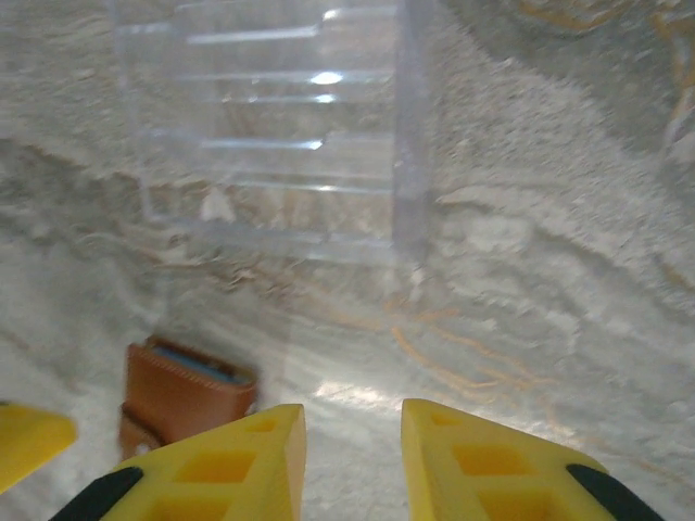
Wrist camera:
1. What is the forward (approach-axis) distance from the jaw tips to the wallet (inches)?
Approximately 3.8 inches.
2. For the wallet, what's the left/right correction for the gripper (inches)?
Left by 3.3 inches.
